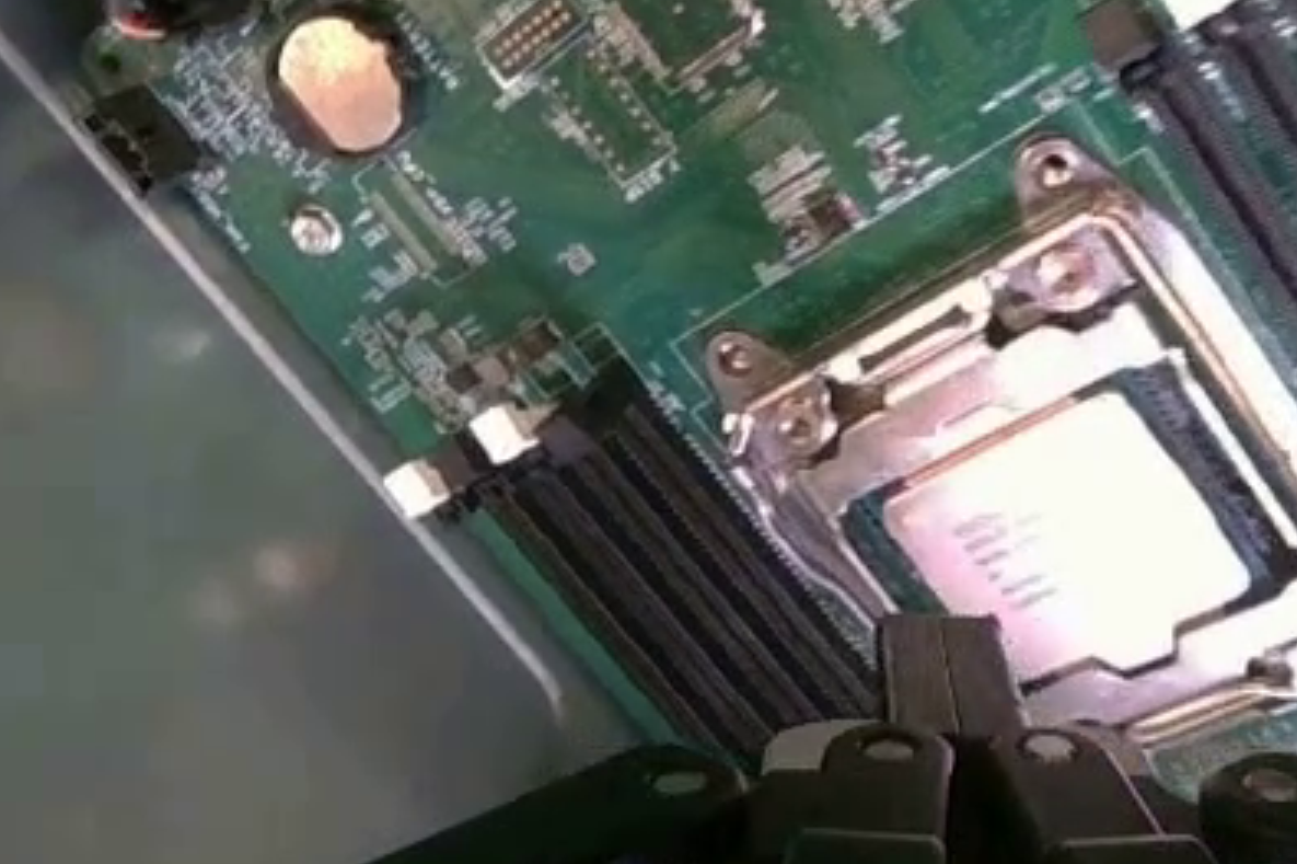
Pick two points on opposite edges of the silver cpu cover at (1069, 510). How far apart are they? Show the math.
Physical size: about 5.9 cm
Opposite edges: (937, 596), (1278, 374)
Apparent size = sqrt((1278 - 937)^2 + (596 - 374)^2) = 407 px
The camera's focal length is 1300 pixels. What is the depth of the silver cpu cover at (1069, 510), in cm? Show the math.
Distance = focal length * physical size / apparent size = 1300 * 5.9 / 407 = 18.8 cm
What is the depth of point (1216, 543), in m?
0.180
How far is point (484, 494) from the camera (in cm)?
19.9
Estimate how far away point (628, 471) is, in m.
0.202
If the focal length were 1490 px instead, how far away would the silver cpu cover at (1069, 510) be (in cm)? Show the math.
Distance = focal length * physical size / apparent size = 1490 * 5.9 / 407 = 21.6 cm
